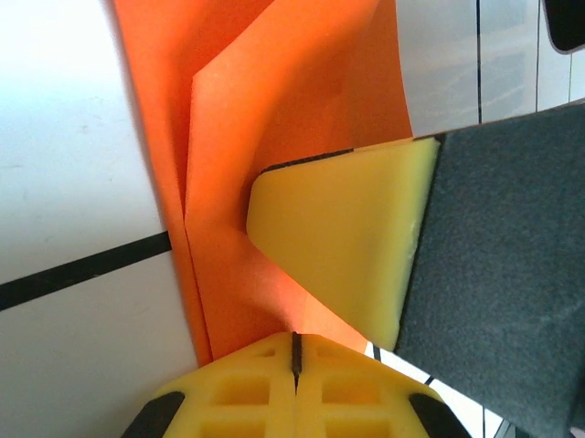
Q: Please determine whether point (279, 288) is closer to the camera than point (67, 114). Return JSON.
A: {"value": false}
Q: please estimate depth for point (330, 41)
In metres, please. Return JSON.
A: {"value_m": 0.094}
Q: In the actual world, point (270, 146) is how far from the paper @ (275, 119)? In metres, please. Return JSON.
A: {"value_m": 0.007}
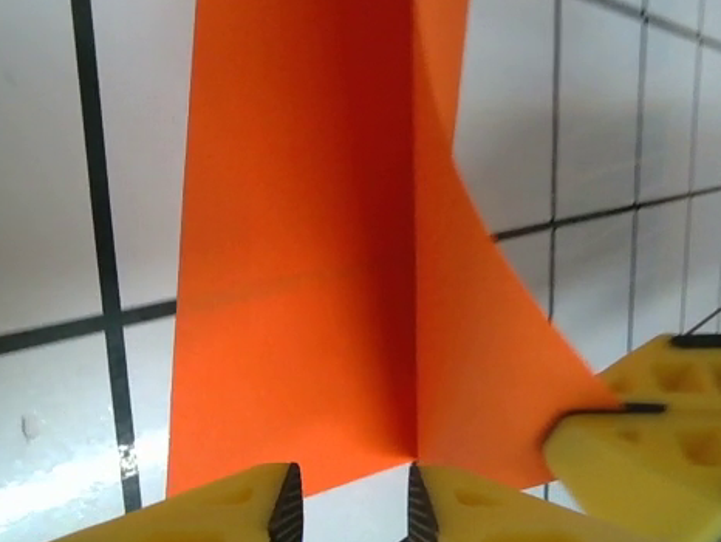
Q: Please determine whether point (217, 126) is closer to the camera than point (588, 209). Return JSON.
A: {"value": true}
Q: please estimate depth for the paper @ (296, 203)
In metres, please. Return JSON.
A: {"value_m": 0.161}
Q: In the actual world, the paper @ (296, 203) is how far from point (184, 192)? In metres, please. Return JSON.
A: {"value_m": 0.033}
